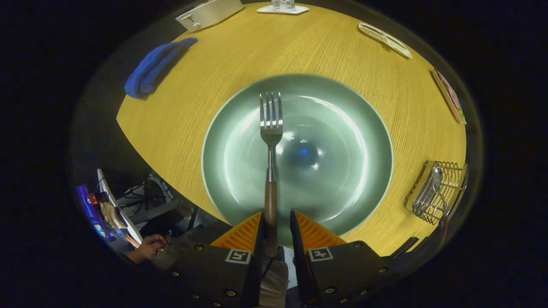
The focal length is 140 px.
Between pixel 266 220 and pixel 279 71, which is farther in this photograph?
pixel 279 71

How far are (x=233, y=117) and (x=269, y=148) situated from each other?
55 mm

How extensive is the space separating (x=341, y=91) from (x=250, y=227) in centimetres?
18.4

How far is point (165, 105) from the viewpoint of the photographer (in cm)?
17.8

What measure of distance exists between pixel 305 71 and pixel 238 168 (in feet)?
0.557

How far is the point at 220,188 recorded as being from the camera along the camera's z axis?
0.147 meters

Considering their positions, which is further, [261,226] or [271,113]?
[271,113]

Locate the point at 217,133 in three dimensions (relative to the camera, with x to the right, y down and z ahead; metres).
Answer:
(-0.063, -0.032, 0.137)

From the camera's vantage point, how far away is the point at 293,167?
0.494 feet

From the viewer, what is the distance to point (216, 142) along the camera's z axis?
14.0 cm

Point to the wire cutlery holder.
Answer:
(439, 192)

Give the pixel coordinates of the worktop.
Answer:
(325, 51)

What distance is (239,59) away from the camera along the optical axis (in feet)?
0.526

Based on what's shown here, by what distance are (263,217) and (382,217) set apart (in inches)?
6.62

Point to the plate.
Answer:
(342,128)

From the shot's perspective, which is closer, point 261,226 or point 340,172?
point 261,226

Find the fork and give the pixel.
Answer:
(271, 171)

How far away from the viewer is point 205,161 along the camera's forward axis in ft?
0.441

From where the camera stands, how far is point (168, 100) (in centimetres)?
17.7

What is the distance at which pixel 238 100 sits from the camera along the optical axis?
13.1 cm

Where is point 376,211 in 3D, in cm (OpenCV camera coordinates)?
(13.6, 8.1, 14.5)
